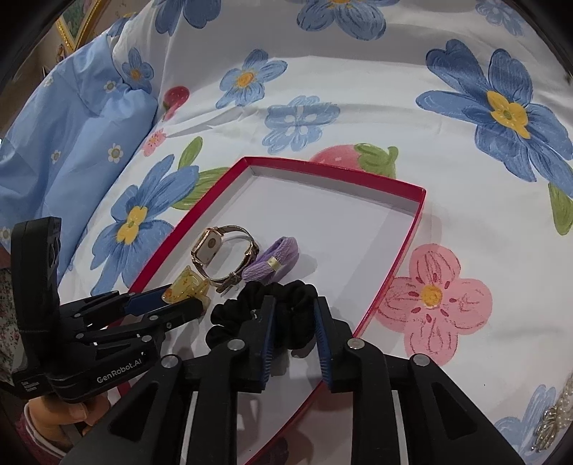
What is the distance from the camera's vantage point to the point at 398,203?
0.521 feet

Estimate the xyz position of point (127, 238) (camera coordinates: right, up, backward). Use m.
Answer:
(-0.262, 0.011, -0.284)

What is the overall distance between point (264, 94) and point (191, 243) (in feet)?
0.828

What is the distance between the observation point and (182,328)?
0.175 metres

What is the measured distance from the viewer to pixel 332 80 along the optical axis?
0.250 m

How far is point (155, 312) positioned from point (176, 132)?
1.321ft

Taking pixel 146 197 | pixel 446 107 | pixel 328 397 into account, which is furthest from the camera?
pixel 146 197

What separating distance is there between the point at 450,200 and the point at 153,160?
19.45 inches

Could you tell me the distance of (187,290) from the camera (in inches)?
6.83

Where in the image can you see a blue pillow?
(72, 142)

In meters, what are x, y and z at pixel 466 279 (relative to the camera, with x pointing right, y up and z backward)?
(0.118, -0.023, -0.114)

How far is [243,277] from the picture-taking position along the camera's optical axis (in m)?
0.161

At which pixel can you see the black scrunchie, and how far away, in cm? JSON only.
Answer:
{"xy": [293, 311], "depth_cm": 13.2}

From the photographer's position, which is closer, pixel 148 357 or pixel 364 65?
pixel 148 357

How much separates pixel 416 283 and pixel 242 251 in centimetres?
14.7

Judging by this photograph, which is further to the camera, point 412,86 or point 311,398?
point 412,86

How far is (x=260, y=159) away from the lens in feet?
0.784

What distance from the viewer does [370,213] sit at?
170mm

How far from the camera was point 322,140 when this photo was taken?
9.11 inches
